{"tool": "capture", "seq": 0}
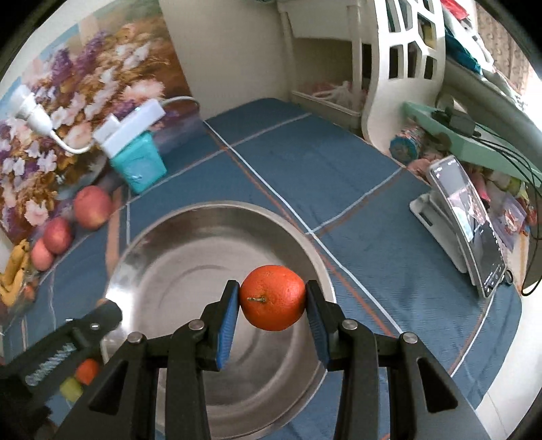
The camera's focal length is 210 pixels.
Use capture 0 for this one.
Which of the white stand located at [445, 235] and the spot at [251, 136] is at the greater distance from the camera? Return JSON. {"result": "spot at [251, 136]"}
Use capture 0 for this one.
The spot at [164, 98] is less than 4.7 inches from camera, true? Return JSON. {"result": false}
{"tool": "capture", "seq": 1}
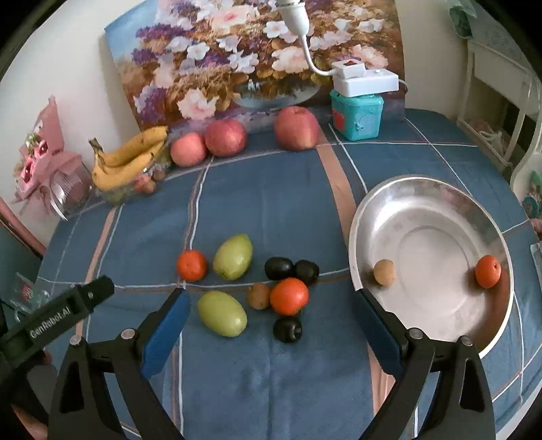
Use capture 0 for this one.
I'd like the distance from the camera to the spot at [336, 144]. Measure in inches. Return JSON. {"result_in": 11.8}
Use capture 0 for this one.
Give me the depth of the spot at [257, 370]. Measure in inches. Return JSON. {"result_in": 5.8}
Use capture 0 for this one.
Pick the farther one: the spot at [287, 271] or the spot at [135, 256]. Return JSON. {"result": "spot at [135, 256]"}
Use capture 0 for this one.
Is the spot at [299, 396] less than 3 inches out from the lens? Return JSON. {"result": false}
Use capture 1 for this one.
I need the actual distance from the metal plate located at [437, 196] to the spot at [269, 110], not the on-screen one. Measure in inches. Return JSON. {"result_in": 13.1}
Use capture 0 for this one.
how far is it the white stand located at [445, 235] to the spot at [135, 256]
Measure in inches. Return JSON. {"result_in": 14.2}
